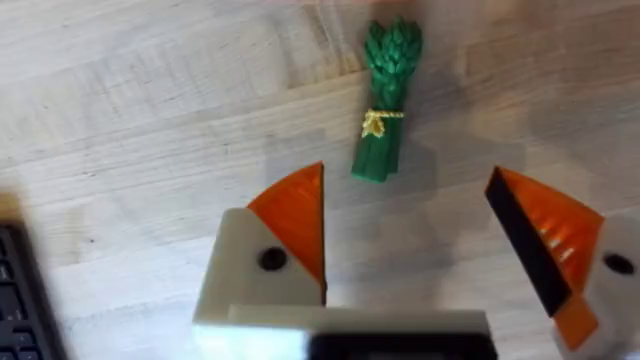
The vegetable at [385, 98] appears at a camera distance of 23.0 centimeters.
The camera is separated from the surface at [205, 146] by 26.1 centimeters.
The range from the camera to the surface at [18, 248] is 28.6 centimeters.
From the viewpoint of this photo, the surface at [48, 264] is 28.9 centimeters away.
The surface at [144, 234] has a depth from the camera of 27.9 centimeters.
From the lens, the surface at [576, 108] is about 24.9 centimeters away.
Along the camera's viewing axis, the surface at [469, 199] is 26.6 centimeters out.
